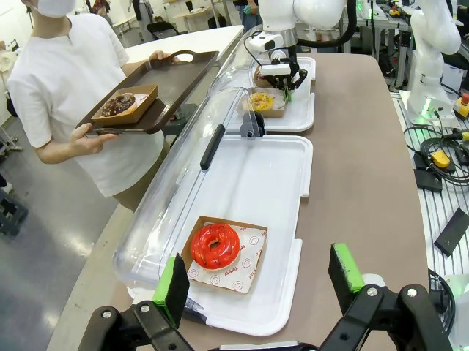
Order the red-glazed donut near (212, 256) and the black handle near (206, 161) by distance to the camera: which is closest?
black handle
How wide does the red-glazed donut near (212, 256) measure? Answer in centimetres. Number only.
8.8
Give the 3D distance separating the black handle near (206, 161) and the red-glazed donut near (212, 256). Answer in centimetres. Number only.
17.9
